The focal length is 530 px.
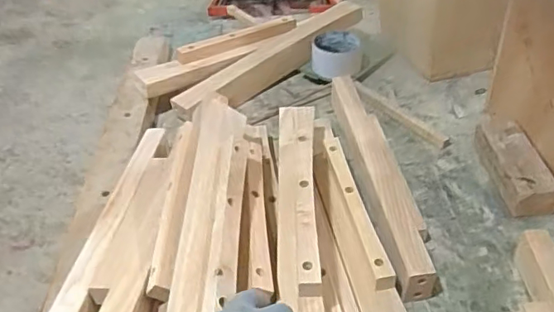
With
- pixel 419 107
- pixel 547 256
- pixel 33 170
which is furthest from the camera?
pixel 33 170

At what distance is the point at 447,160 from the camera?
0.733m

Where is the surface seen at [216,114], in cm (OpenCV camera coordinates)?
(-7.1, -4.9, 62.5)

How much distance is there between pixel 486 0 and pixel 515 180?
325mm

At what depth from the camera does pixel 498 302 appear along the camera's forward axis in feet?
1.810

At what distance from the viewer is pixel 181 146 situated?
607mm

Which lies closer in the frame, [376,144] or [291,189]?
[291,189]

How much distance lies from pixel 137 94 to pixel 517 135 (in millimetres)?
550

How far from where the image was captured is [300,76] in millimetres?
911

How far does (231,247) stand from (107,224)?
16.0cm

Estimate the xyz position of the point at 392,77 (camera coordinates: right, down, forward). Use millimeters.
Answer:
(196, -134, 900)

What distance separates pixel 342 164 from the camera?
0.669 m

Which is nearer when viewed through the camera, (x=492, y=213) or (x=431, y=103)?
(x=492, y=213)

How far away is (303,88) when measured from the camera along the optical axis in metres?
0.882

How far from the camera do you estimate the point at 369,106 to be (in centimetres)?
83.2

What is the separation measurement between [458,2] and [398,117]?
8.13 inches

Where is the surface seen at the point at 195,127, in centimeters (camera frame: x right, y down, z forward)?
(-9.6, -3.4, 62.4)

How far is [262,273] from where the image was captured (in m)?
0.472

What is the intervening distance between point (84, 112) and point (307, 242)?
1928 mm

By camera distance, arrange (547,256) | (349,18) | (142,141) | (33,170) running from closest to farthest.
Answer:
(547,256) → (142,141) → (349,18) → (33,170)

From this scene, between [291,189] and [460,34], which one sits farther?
[460,34]

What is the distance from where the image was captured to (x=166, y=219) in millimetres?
530

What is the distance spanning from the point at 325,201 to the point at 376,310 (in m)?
0.168
